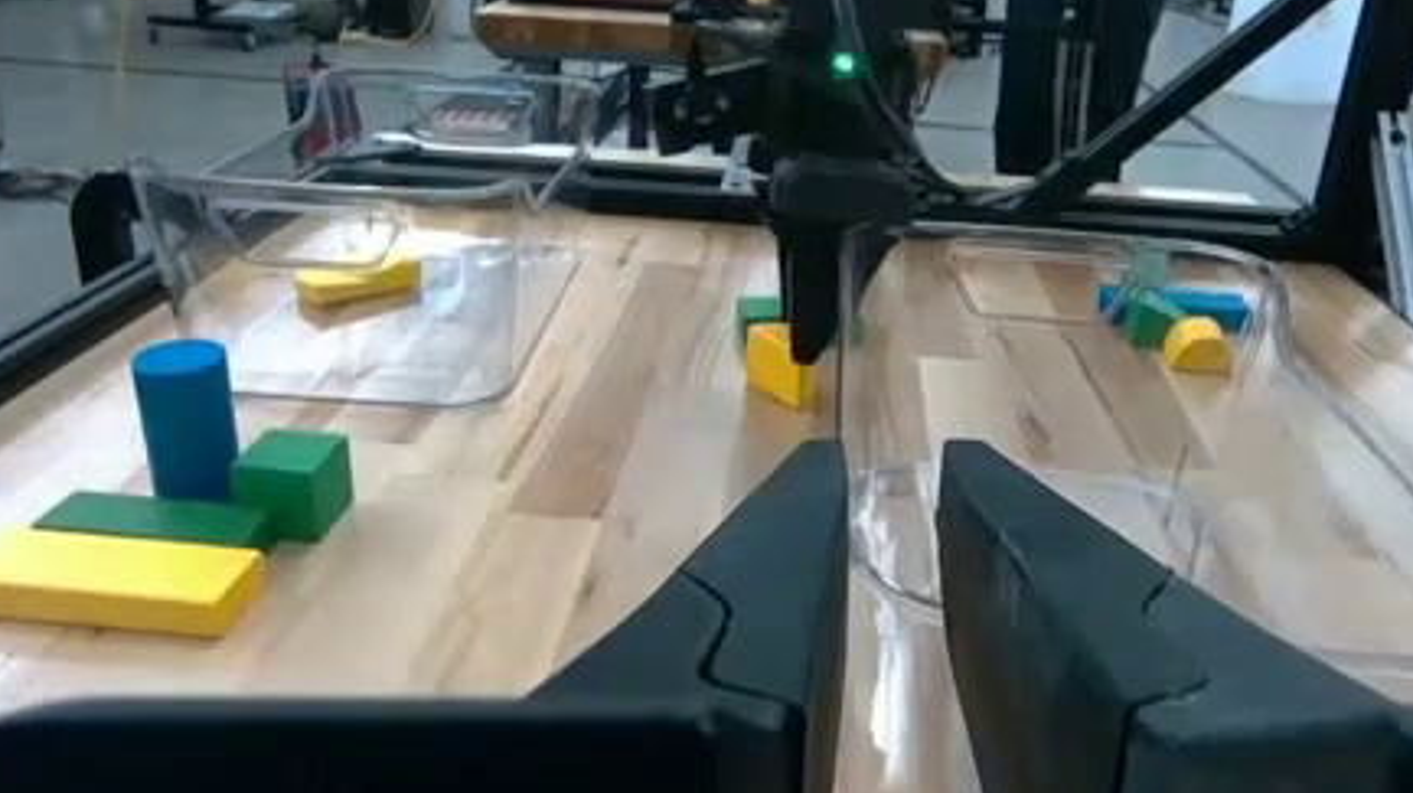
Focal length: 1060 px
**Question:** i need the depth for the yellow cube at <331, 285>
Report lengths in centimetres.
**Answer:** 57.8

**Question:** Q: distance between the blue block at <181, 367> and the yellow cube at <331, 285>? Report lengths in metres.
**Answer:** 0.217

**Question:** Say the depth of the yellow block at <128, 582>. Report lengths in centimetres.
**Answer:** 33.0

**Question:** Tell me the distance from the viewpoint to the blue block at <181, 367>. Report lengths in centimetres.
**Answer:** 36.7

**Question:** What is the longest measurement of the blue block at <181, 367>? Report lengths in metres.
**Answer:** 0.058

